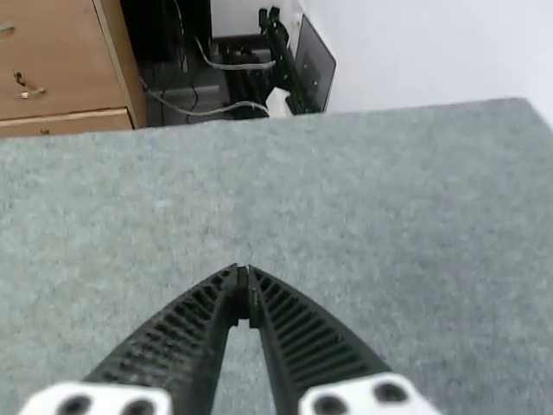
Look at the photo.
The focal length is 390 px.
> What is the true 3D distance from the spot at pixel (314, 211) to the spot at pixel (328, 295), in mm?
81 millimetres
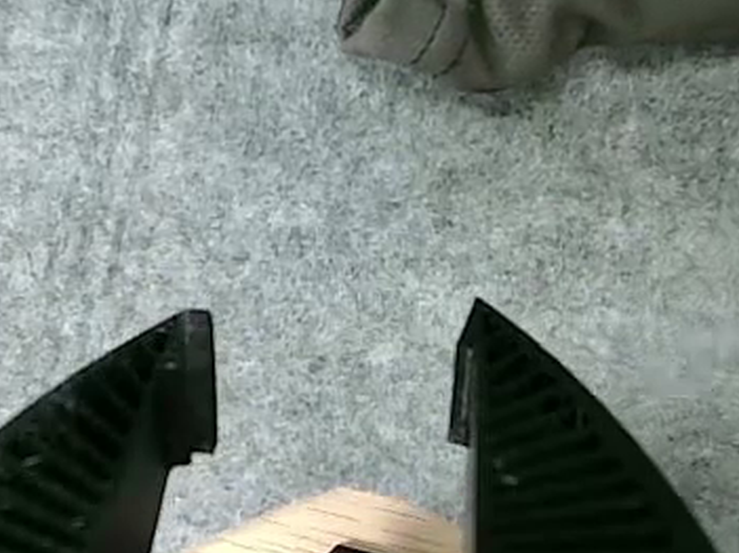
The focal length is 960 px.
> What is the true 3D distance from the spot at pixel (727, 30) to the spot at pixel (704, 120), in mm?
20 millimetres
